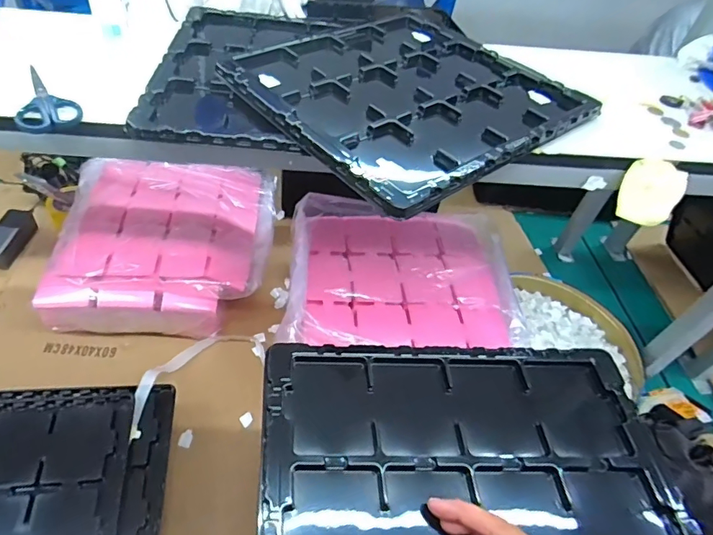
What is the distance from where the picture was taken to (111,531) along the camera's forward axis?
556 mm

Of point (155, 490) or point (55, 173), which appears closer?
point (155, 490)

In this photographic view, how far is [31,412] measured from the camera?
61.1 cm

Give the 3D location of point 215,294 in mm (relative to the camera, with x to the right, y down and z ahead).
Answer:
(-236, 44, 745)

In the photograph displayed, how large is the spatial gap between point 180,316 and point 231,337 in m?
0.113

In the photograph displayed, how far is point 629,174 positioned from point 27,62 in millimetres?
744

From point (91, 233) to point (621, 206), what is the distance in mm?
758

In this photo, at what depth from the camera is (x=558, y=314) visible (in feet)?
3.142

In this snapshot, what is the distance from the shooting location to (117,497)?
0.579m

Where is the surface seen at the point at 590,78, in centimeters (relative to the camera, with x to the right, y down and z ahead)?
(40.9, -33.6, 85.0)

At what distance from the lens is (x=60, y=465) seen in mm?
578

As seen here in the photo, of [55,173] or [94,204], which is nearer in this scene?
[94,204]

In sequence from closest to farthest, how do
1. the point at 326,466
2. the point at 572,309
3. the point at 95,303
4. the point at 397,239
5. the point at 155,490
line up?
the point at 326,466 < the point at 155,490 < the point at 95,303 < the point at 397,239 < the point at 572,309

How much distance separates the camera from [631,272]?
1110mm

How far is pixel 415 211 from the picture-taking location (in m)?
0.432

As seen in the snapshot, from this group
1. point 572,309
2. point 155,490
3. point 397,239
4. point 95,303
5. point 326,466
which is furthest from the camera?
point 572,309

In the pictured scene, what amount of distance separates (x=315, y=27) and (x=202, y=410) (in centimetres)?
63.2

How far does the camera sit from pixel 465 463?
45.0 centimetres

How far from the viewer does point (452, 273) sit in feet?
2.598

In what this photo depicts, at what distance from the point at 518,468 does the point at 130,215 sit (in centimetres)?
69.5

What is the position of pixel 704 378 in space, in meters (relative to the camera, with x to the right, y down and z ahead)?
(0.634, 0.200, 0.960)

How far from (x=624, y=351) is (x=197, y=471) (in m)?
0.765

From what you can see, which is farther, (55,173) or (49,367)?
(55,173)
